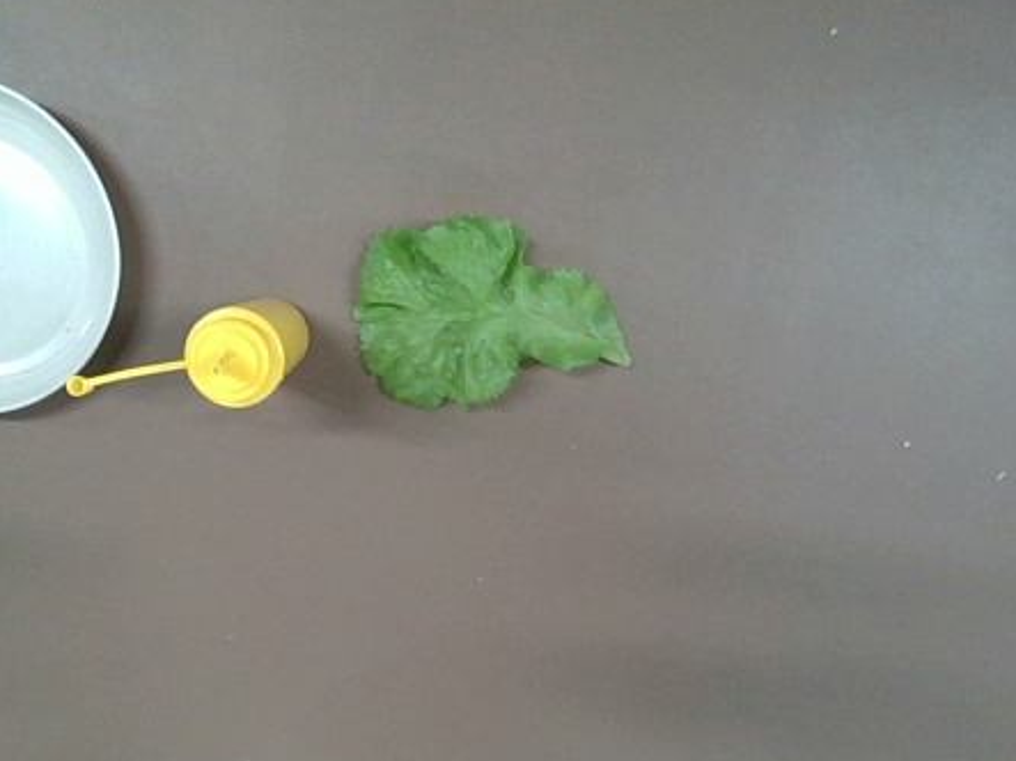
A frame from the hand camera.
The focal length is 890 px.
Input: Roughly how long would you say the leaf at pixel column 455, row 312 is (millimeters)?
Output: Roughly 148 millimeters.
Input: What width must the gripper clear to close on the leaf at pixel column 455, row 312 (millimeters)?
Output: Roughly 104 millimeters.
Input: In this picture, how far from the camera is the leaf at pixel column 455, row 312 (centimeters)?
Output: Roughly 54.1 centimeters.
